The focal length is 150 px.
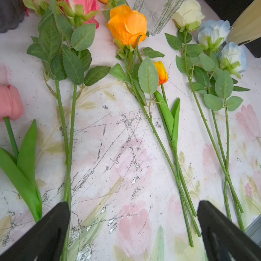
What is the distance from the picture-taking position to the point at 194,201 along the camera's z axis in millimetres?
295

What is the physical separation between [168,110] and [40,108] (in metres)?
0.218

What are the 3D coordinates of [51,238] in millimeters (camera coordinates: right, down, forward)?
(-42, 53, 79)

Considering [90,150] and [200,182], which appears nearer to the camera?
[90,150]

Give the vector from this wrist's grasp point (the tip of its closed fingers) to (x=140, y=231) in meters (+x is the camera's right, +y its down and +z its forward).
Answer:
(0.015, 0.106, 0.146)

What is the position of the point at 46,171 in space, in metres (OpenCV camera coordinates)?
(-0.116, 0.053, 0.207)

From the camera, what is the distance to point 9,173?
0.586 feet

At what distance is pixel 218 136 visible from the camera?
1.153ft

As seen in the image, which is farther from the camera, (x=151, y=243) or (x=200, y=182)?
(x=200, y=182)

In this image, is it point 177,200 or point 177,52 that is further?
point 177,52

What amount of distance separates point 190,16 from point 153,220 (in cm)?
42.4

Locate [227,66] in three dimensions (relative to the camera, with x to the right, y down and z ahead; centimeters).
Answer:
(26.2, -16.3, 38.7)

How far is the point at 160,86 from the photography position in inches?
12.50

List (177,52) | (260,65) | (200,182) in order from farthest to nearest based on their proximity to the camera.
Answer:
1. (260,65)
2. (177,52)
3. (200,182)

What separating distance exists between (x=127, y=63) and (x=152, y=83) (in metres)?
0.063

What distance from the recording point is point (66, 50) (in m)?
0.223

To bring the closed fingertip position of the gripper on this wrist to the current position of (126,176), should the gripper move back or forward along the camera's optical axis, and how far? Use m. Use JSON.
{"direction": "forward", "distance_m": 0.154}

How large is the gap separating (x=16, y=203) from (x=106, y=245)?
13.4 centimetres

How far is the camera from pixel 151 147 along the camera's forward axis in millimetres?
279

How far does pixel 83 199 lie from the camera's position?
0.219m

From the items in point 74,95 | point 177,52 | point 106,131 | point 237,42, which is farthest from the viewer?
point 237,42

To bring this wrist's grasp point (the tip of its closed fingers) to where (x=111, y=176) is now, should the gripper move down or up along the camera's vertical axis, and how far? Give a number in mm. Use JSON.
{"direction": "down", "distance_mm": 21}

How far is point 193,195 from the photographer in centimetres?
29.7

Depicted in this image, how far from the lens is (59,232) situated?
86 millimetres

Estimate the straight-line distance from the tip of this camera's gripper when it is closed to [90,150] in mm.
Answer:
155

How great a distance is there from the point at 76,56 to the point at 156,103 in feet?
0.549

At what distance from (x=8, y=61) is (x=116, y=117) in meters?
0.175
